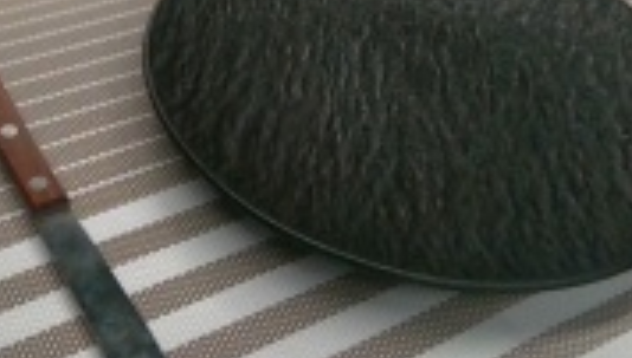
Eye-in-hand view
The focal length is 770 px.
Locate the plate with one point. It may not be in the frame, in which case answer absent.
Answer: (x=417, y=90)
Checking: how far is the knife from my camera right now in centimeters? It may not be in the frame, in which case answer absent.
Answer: 23.3 cm
